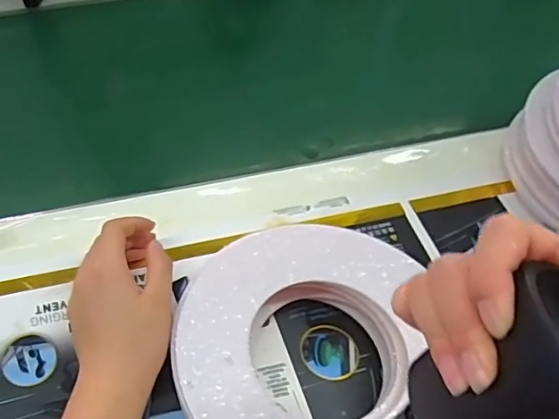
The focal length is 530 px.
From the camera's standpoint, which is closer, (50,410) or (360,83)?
(50,410)

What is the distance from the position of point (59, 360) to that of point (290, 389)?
0.561 feet

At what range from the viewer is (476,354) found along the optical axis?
8.54 inches

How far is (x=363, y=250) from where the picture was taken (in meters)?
0.41

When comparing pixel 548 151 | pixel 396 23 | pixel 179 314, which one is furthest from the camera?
pixel 396 23

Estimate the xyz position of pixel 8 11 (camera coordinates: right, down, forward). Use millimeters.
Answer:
(-312, -230, 587)

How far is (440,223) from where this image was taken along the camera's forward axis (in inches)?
19.78

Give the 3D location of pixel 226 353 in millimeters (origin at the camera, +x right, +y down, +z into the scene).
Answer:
(-35, 94, 342)

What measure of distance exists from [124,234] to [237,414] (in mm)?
147

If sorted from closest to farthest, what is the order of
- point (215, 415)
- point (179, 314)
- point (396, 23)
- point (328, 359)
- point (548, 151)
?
point (215, 415), point (179, 314), point (328, 359), point (548, 151), point (396, 23)

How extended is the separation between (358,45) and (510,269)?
1.940ft

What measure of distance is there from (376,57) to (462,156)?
256 millimetres

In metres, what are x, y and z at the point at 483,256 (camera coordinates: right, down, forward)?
(0.074, 0.019, 0.221)

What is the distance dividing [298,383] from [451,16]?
54.6 centimetres

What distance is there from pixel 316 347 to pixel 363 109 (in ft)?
1.52

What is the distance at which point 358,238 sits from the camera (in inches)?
16.43

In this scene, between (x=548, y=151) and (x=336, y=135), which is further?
(x=336, y=135)

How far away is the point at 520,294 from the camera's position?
211 mm

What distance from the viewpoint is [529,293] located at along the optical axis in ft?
0.69

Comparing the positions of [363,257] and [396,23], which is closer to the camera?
[363,257]

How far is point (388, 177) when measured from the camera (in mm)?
541

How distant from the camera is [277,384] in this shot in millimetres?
386

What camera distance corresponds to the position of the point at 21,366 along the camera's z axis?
0.35 m
